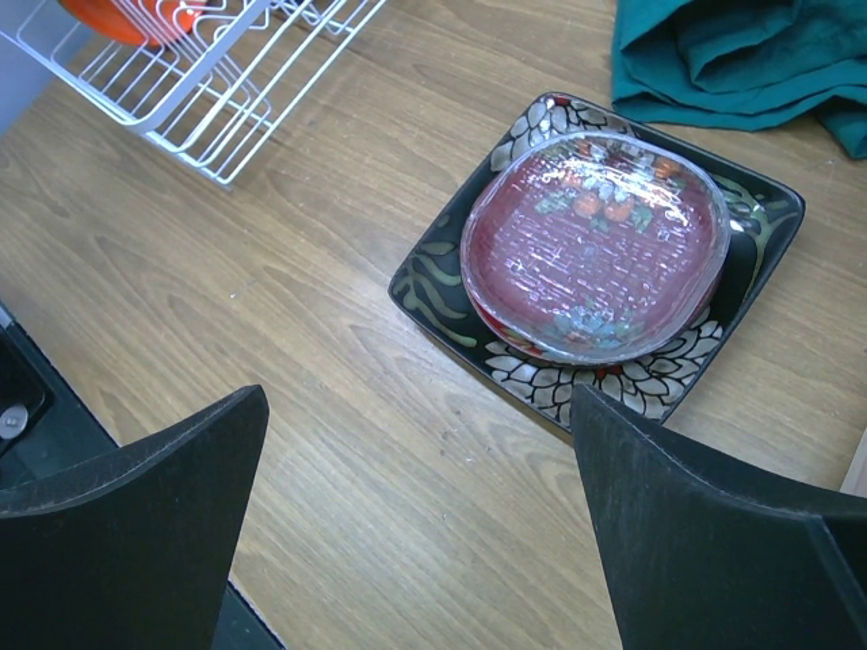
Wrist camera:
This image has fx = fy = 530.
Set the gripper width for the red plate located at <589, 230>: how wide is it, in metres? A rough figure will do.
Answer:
Approximately 0.15 metres.
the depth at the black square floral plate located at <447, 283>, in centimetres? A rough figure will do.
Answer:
Around 36 centimetres.
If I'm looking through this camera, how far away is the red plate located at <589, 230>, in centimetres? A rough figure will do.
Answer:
Roughly 33 centimetres from the viewpoint.
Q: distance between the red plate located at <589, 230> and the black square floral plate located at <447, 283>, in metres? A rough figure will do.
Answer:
Close to 0.10 metres.
